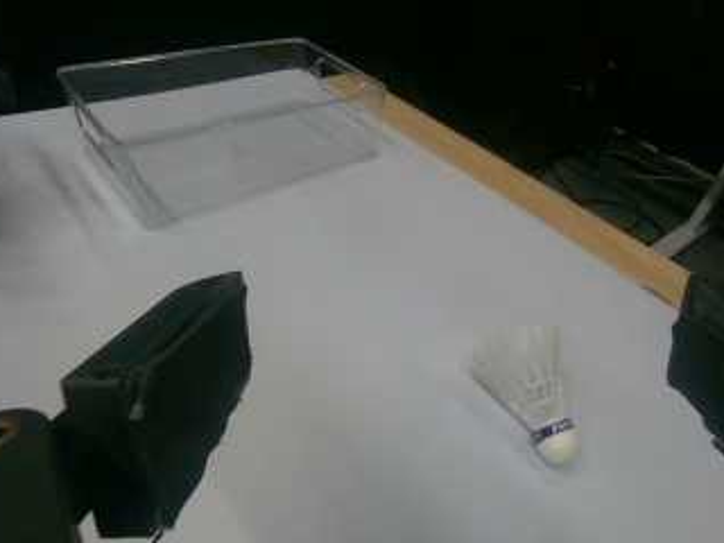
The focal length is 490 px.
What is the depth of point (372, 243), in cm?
43.3
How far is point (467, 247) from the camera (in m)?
0.446
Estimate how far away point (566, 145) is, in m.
1.898
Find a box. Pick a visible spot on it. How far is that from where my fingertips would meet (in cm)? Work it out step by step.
Where the fingertips would meet: at (447, 299), depth ~ 11.2 cm
Box: at (220, 134), depth ~ 39.6 cm
Forward = object depth - fingertip depth = 39.6 - 11.2 = 28.4 cm
Right of the fingertips ~ -16.1 cm
Down from the fingertips ~ -11.7 cm
Straight-line distance = sqrt(forward**2 + right**2 + down**2) = sqrt(28.4**2 + (-16.1)**2 + (-11.7)**2) = 34.7 cm
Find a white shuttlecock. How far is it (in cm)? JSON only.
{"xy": [516, 363], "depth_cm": 29.9}
